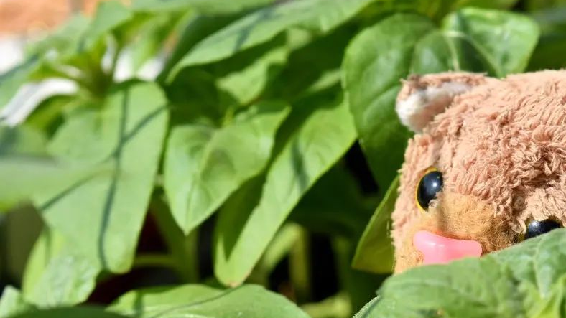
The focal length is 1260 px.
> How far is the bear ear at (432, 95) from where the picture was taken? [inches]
17 inches
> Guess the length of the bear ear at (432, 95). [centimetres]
3 centimetres
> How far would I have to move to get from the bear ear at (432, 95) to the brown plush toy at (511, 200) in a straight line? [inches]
2 inches
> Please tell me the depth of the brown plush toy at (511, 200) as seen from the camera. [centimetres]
41 centimetres
